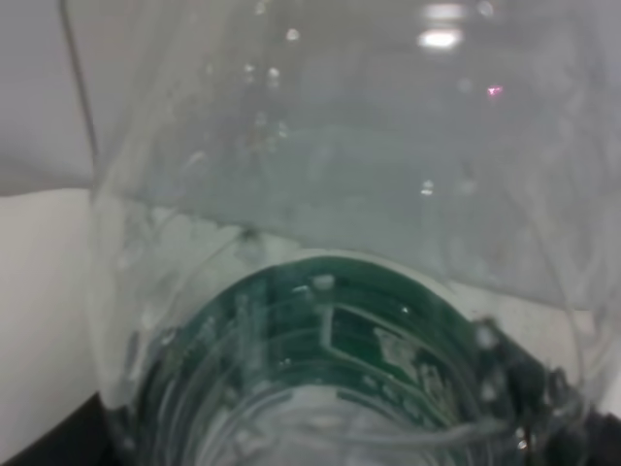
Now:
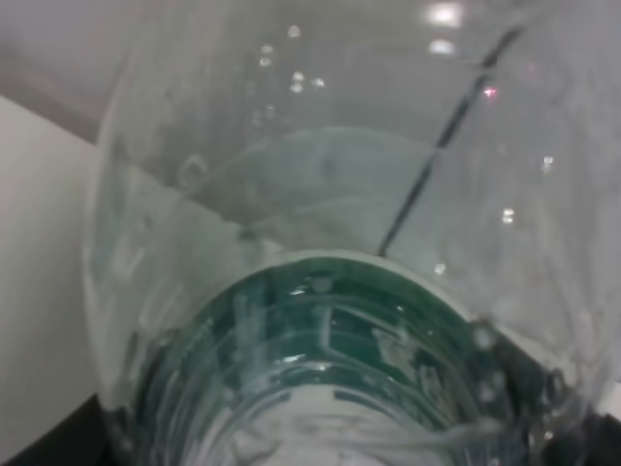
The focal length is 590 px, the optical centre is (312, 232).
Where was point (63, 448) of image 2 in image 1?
on the gripper
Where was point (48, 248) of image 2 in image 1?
out of view
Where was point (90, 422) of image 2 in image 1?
on the gripper
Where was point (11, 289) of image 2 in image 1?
out of view
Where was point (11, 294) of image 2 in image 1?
out of view
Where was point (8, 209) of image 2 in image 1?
out of view
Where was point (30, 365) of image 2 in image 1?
out of view
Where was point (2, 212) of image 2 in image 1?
out of view
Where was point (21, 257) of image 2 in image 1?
out of view
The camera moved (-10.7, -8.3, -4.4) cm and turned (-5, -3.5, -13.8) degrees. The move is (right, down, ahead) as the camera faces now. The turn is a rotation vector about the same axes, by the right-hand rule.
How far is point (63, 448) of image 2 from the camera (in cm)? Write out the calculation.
Same point in image 1: it moves with the camera, so can't triangulate
Estimated depth ~ 8.3 cm
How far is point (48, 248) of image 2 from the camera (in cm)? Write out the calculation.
Same point in image 1: out of view, so can't triangulate
Estimated depth ~ 24.6 cm
